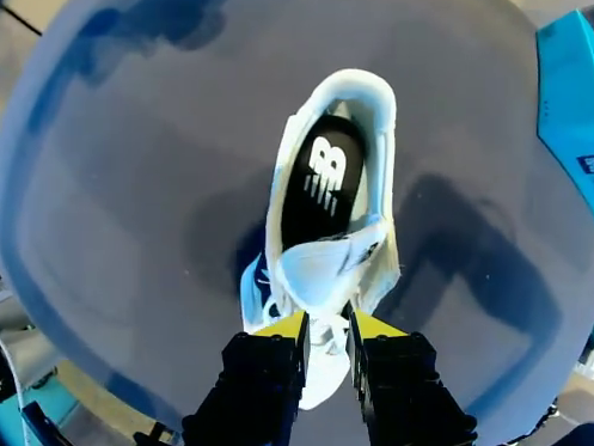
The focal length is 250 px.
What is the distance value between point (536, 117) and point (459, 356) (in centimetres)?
39.3

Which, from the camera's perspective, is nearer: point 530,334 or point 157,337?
point 157,337

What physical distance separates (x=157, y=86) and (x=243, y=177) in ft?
0.507

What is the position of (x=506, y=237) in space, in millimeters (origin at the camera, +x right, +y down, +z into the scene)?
(273, 21, 248)

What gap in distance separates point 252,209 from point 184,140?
102 millimetres

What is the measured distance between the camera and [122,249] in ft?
0.767

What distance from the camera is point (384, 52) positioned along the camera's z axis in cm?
22.5

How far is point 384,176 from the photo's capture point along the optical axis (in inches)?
5.88

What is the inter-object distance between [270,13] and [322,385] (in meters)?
0.393

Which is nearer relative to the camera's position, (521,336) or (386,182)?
(386,182)

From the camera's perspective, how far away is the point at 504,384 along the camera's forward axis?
27.3 cm

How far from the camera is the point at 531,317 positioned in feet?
0.861

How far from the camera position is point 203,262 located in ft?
0.779

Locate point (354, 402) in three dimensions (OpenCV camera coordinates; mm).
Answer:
(65, 231, 257)

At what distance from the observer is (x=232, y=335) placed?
244 millimetres

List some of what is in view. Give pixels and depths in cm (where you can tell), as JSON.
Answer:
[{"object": "white tongue", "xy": [319, 266]}, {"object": "black insole", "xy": [324, 176], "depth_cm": 19.5}, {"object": "shoe", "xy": [331, 200], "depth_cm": 19.8}]

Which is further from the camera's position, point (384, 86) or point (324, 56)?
point (324, 56)

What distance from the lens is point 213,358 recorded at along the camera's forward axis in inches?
9.67
